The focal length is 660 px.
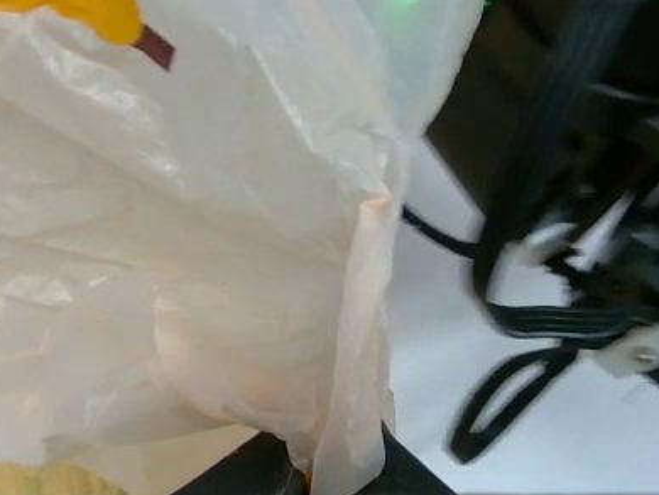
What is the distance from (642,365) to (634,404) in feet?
0.775

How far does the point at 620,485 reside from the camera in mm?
358

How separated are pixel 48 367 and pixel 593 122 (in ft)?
0.465

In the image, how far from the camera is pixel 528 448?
0.346 m

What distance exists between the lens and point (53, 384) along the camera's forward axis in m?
0.150

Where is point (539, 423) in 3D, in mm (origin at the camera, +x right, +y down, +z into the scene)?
(117, 97, 354)

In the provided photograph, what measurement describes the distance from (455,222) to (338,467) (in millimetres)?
301

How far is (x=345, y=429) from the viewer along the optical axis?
0.092 m

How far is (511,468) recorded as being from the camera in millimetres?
338

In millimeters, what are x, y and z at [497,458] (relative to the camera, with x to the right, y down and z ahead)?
(89, 112, 337)

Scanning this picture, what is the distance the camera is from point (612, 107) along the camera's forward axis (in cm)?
15.9

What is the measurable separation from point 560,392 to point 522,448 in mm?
42

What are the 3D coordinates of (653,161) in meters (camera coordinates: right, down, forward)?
(0.081, -0.022, 0.165)

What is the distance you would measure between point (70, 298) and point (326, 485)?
0.302 ft

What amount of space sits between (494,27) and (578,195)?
0.049m

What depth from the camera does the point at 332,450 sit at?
9.4cm

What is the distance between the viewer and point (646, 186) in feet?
0.568

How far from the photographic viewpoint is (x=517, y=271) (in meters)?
0.379
